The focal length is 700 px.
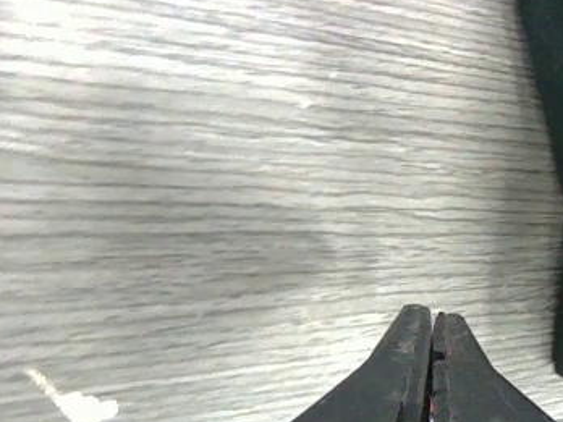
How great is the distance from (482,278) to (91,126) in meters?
0.11

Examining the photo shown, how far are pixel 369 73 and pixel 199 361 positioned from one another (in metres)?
0.07

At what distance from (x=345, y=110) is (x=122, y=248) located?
5.6cm

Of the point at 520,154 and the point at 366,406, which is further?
the point at 520,154

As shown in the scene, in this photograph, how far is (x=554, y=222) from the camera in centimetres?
19.4

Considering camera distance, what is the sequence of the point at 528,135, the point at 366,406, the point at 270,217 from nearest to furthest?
1. the point at 366,406
2. the point at 270,217
3. the point at 528,135

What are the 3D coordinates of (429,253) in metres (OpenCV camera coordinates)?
(0.039, 0.011, 0.179)

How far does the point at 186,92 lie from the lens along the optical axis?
0.486 feet

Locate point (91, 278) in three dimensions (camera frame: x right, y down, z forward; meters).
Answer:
(-0.036, 0.014, 0.149)

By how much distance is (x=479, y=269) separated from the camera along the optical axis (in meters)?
0.19

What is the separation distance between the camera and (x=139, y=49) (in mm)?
143

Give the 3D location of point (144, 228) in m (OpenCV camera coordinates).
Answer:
(-0.026, 0.004, 0.151)

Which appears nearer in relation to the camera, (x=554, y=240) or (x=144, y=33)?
(x=144, y=33)

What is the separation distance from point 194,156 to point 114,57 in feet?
0.08

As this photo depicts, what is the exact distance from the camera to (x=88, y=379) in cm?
15.3

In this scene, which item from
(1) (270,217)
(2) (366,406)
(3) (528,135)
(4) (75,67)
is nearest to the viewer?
(2) (366,406)

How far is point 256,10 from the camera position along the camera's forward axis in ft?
0.49

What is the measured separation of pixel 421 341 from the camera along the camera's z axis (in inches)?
4.72

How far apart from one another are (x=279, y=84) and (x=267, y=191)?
0.02 meters

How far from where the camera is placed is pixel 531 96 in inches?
7.13

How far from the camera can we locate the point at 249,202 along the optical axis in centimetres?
15.8

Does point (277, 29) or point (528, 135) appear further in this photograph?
point (528, 135)

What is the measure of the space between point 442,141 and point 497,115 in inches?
0.72
